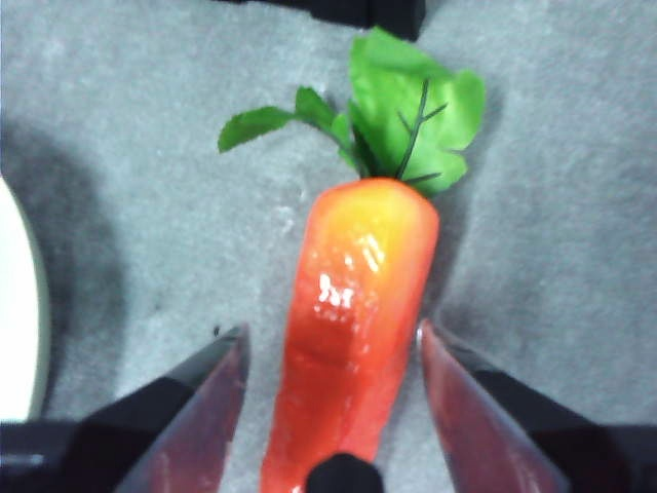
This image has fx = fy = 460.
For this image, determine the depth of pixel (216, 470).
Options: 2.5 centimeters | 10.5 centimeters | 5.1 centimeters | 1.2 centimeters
10.5 centimeters
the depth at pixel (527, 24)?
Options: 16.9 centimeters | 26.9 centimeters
16.9 centimeters
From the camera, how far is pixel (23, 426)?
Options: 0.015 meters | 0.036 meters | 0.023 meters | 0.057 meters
0.057 meters
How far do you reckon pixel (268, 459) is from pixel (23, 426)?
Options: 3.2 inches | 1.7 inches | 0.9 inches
3.2 inches
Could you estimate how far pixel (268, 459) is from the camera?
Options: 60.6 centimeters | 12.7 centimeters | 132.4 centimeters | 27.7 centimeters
12.7 centimeters
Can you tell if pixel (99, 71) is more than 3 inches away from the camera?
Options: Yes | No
Yes
